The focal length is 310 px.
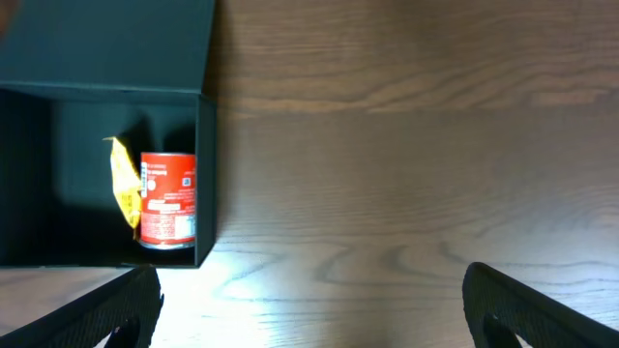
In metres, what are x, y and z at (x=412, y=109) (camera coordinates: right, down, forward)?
(0.139, -0.083, 0.413)

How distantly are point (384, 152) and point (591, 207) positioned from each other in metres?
0.315

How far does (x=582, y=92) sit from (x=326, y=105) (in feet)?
1.177

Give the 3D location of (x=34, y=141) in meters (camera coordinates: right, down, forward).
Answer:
(-0.305, -0.035, 0.348)

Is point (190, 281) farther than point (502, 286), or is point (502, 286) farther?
point (190, 281)

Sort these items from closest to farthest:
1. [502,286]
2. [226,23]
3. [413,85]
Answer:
[502,286]
[226,23]
[413,85]

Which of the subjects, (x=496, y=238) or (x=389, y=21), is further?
(x=496, y=238)

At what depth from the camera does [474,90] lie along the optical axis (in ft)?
1.371

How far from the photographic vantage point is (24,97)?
1.089 feet

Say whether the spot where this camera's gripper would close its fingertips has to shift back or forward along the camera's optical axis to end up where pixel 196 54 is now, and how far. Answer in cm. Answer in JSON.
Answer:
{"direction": "forward", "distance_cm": 22.7}

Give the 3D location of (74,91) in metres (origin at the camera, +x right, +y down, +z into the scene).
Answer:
(-0.234, -0.082, 0.315)

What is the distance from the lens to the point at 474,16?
410mm

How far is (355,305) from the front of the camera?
0.427m

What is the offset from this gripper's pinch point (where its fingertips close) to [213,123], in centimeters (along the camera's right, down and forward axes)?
(-11.1, -9.4, 27.8)

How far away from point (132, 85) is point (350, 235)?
30.7 centimetres

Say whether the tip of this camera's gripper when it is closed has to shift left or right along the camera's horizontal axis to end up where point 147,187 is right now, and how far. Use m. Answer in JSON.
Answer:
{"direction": "left", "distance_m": 0.167}

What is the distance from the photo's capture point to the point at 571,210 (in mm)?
442

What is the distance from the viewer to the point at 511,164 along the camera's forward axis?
430mm

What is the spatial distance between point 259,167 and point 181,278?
0.176 meters

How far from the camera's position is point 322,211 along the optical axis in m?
0.413

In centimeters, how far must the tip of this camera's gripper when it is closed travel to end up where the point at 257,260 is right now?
33.2

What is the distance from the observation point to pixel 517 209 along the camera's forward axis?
43.6 cm

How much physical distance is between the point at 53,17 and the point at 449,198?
0.506 m

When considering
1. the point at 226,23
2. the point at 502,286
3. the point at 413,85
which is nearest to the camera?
the point at 502,286

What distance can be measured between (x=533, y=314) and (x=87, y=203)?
1.479 ft

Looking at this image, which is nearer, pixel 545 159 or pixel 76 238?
pixel 76 238

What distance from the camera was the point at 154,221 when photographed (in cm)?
32.7
